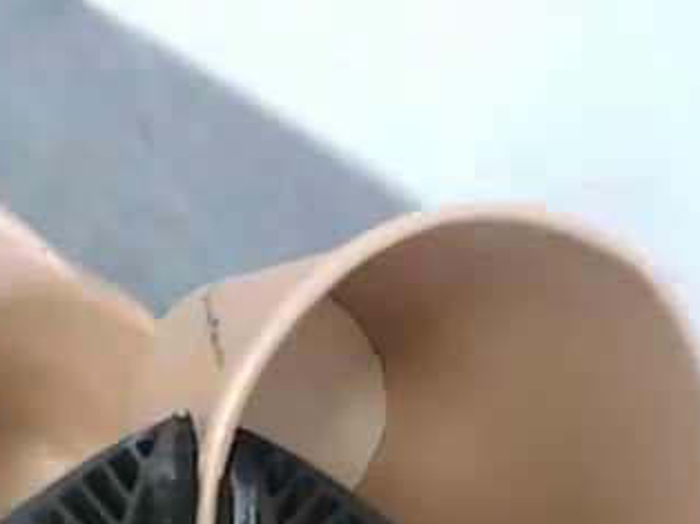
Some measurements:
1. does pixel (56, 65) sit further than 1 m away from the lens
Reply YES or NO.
NO
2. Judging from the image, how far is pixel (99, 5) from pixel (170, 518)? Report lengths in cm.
It comes to 42.4 cm.
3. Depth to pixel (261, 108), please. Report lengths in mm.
Maybe 504 mm.
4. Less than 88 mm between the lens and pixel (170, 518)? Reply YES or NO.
NO
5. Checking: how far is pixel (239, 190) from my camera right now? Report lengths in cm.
Somewhere near 47.3 cm.
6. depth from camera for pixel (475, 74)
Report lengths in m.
Estimated at 0.454 m.
